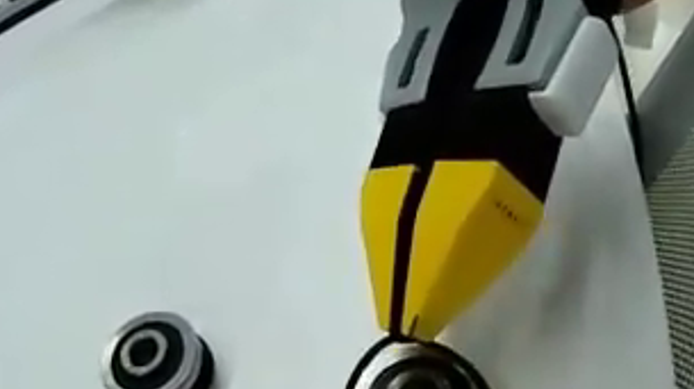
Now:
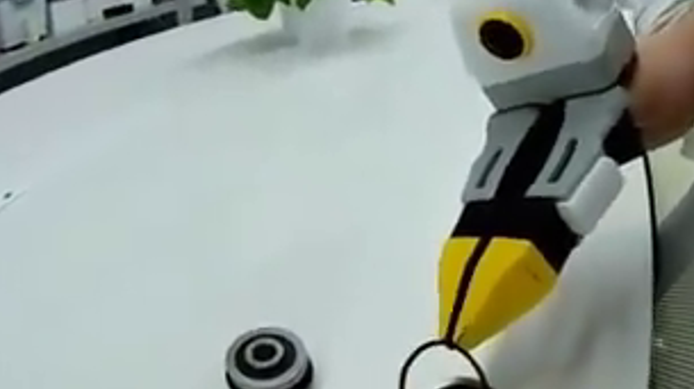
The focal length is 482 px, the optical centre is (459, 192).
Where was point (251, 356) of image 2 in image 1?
[128, 358]
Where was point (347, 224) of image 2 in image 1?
[248, 158]
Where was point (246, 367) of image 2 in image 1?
[124, 375]
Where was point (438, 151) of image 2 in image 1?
[353, 56]
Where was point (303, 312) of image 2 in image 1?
[200, 283]
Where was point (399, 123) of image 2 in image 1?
[307, 34]
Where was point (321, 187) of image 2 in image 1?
[218, 120]
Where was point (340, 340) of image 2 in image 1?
[247, 314]
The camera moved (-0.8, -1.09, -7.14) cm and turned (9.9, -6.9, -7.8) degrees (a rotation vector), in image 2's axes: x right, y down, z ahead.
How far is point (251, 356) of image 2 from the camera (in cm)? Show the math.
Match in image 1: (128, 358)
Lens distortion: too large to triangulate
Depth by eye ≈ 20.6 cm
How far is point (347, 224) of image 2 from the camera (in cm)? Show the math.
Match in image 1: (248, 158)
Lens distortion: too large to triangulate
Depth by eye ≈ 34.7 cm
